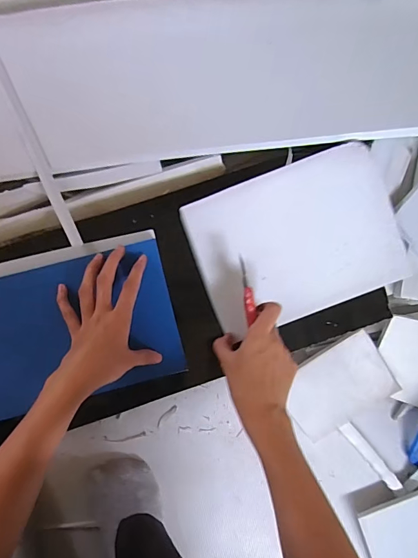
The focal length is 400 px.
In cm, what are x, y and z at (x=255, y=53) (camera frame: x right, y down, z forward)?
(5.1, -26.6, 55.2)

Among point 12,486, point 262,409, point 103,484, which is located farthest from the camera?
point 103,484

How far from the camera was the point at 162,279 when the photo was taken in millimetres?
449

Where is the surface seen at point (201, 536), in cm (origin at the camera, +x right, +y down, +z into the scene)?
(-0.9, 35.1, 49.6)

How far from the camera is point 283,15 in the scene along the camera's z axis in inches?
21.58

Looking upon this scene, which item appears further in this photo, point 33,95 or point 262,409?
point 33,95

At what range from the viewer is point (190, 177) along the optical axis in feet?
1.621

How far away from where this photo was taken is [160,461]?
50.2cm

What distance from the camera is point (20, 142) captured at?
490 mm

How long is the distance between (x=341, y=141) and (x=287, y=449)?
0.352 meters

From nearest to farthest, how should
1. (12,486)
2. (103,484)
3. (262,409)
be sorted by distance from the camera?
1. (12,486)
2. (262,409)
3. (103,484)

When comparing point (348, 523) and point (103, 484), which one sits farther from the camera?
point (348, 523)

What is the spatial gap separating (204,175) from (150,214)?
0.080m

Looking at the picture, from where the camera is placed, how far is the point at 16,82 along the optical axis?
500 mm

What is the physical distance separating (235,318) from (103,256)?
16.6 centimetres

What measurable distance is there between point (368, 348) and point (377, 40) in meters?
0.387

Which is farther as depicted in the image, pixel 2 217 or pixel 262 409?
pixel 2 217

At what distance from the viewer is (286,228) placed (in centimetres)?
48.9

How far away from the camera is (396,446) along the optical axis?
554 mm

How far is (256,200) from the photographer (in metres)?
0.485

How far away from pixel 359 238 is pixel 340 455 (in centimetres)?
28.6

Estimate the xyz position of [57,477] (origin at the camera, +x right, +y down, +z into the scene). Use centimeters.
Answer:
(-19.9, 25.9, 47.1)

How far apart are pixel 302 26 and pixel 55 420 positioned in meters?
0.539
